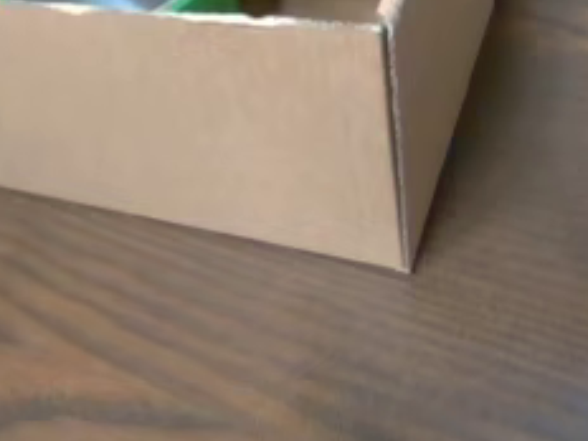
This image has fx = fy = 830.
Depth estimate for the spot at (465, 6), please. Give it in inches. 10.4 inches or so.
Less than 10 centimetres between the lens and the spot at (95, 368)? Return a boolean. false
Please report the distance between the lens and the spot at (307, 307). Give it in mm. I'd estimate 257 millimetres.
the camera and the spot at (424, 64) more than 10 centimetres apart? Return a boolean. true
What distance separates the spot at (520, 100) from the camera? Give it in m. Looks like 0.297 metres.
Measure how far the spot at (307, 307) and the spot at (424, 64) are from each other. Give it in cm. About 8.4 centimetres, straight-line.
